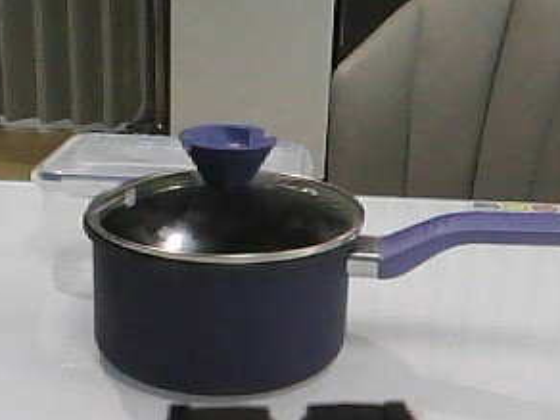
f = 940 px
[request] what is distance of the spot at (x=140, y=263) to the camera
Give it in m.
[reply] 0.521 metres
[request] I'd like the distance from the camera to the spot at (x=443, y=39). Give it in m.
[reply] 1.644 metres
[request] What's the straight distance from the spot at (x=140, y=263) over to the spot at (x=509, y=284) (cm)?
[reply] 33.5 centimetres
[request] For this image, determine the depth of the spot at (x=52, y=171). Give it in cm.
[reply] 69.9 centimetres
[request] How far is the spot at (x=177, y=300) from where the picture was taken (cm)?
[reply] 52.2 centimetres
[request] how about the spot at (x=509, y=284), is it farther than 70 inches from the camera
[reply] nope
